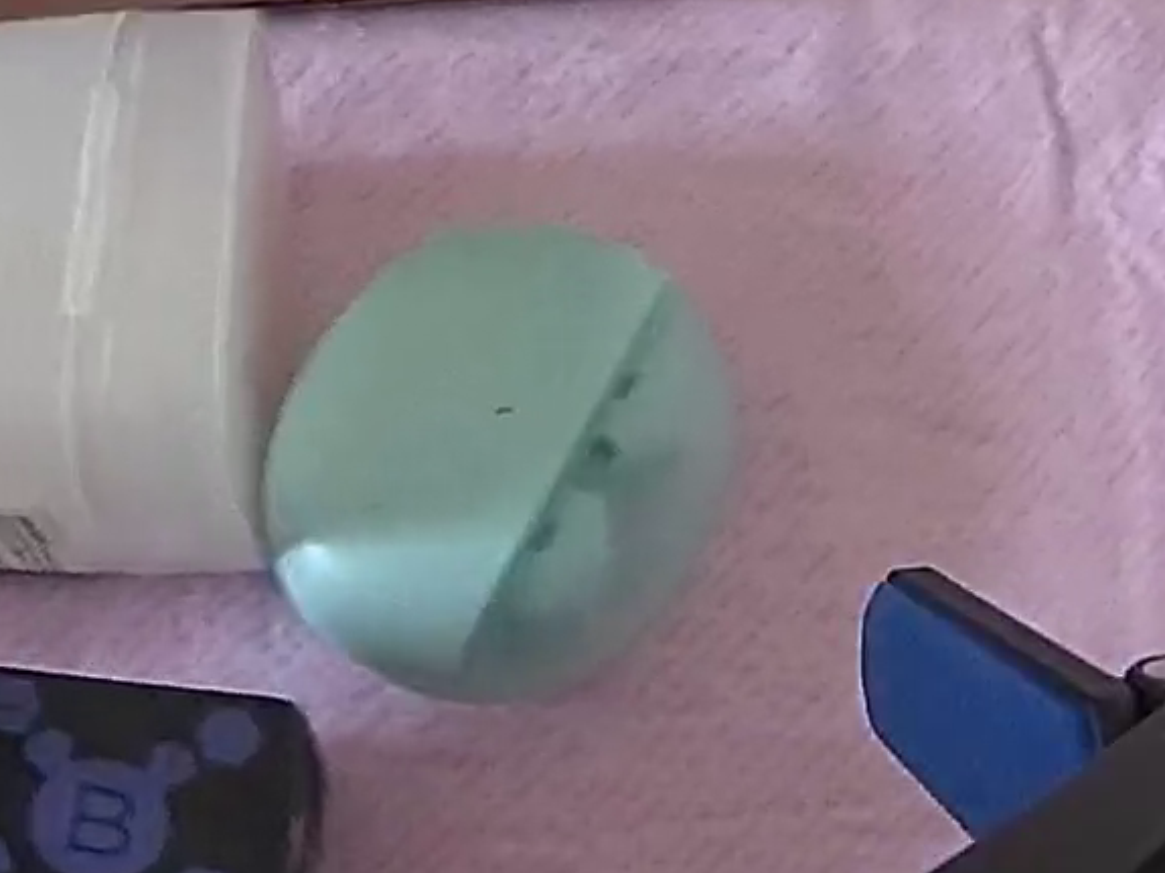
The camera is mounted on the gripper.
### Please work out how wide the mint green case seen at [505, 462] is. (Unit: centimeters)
4.9 cm

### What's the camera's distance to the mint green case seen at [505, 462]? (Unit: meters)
0.161 m

